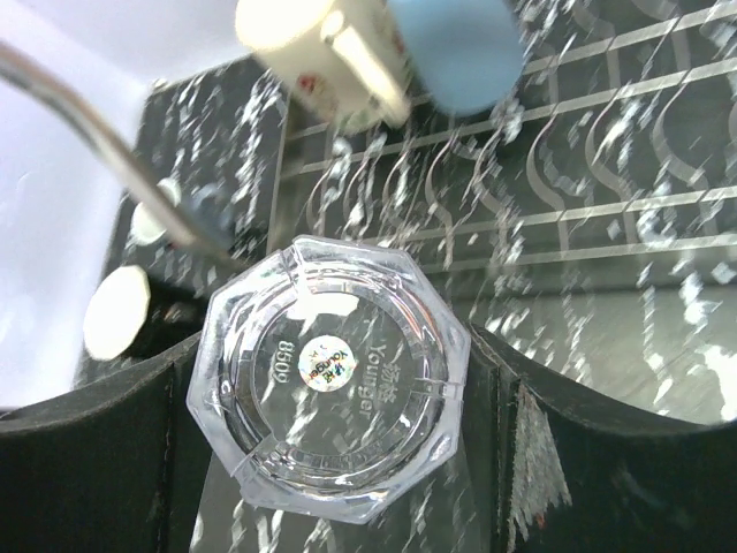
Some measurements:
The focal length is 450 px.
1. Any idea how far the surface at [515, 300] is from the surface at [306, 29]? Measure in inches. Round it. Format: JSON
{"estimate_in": 9}
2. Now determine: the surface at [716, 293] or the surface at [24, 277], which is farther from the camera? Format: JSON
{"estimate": "surface at [24, 277]"}
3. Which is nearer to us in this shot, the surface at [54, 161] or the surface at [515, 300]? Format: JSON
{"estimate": "surface at [515, 300]"}
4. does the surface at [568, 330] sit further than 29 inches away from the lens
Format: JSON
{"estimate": false}
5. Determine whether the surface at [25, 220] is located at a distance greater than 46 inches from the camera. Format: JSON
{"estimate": false}
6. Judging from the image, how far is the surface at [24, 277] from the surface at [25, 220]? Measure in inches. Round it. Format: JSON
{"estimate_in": 3}
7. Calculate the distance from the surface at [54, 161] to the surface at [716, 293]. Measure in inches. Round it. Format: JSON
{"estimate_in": 30}
